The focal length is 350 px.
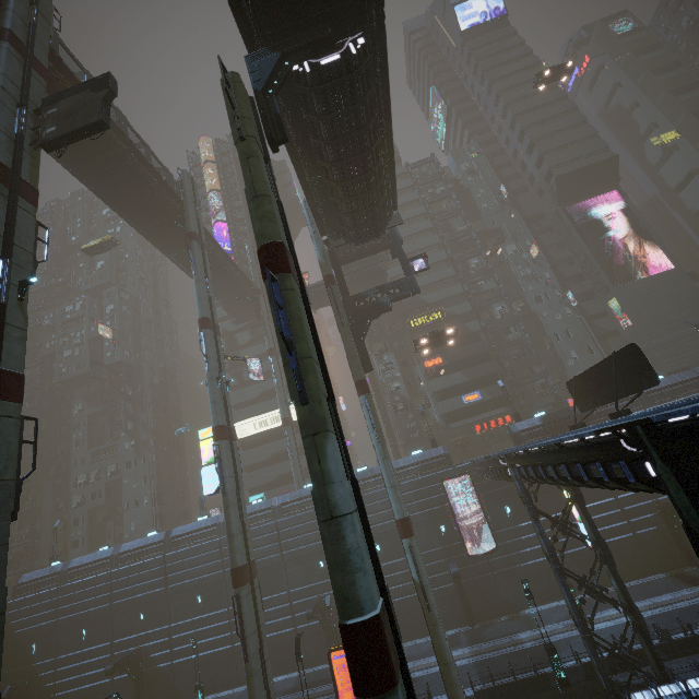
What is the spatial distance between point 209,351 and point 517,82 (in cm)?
6647

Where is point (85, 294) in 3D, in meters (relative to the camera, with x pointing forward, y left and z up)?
(67.56, 50.99, 10.66)

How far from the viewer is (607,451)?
9.60 meters

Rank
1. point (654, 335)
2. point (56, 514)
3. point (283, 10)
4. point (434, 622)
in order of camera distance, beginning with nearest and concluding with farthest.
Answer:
point (283, 10) < point (434, 622) < point (654, 335) < point (56, 514)

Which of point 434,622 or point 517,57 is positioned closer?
point 434,622

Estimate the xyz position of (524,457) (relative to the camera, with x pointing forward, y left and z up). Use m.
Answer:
(16.55, -8.30, -5.09)

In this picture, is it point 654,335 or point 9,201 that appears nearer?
point 9,201

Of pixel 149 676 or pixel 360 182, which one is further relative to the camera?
pixel 149 676

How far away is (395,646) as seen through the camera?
7.06 metres

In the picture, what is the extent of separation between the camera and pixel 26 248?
1413cm

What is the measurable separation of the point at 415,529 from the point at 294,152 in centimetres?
3151

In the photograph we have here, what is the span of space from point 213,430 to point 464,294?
4068 centimetres

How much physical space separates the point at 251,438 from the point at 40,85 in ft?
134

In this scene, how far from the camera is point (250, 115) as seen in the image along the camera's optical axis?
12.2 meters

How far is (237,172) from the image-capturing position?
217 ft

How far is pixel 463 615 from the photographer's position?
1154 inches

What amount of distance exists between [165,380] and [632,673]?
68.7m

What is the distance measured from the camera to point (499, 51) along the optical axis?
61219 millimetres

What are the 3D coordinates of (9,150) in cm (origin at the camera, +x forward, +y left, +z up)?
(1485, 1446, 847)

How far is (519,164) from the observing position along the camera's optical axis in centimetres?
5856

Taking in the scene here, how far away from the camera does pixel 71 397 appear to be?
198 feet

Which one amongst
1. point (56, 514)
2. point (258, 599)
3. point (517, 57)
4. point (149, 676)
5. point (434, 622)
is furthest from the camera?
point (517, 57)

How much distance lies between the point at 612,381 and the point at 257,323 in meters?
48.7
